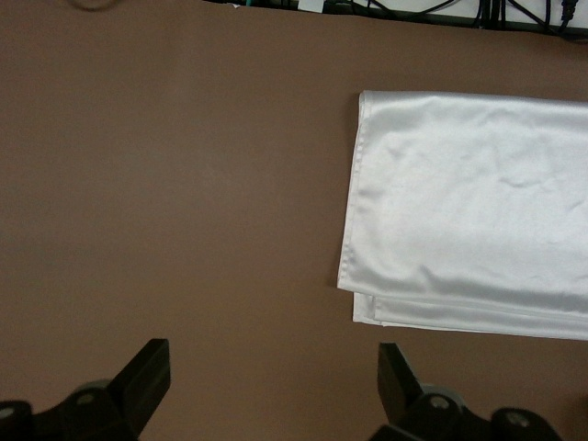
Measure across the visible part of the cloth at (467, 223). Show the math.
Actual size ≈ 35.7 cm
Opposite edges: (460, 330), (477, 96)
Size in the image = √((477 − 460)² + (330 − 96)²) = 235 px
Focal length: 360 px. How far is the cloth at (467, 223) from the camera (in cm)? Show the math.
Distance = focal length × actual size ÷ size in the image = 360 × 35.7 ÷ 235 = 54.7 cm
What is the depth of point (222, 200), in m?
0.56
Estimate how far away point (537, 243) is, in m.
0.54
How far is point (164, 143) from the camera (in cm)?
56.5
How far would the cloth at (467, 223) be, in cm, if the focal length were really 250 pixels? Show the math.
Distance = focal length × actual size ÷ size in the image = 250 × 35.7 ÷ 235 = 38.0 cm
